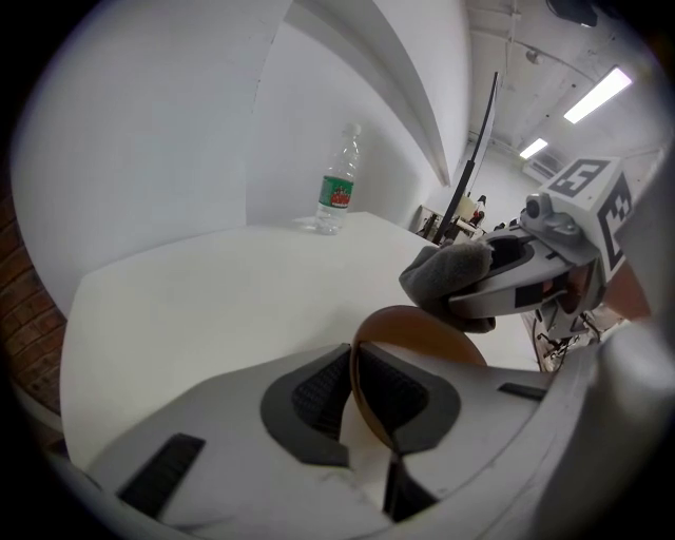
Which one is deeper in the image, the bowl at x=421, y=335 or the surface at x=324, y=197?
The surface at x=324, y=197.
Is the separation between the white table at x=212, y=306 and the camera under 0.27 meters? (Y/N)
Y.
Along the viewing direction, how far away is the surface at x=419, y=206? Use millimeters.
~2298 millimeters.
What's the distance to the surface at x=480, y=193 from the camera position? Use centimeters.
~317.4 centimeters.
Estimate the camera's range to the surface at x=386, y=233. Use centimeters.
~46.4 centimeters.
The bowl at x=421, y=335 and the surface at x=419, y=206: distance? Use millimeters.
~2628 millimeters.
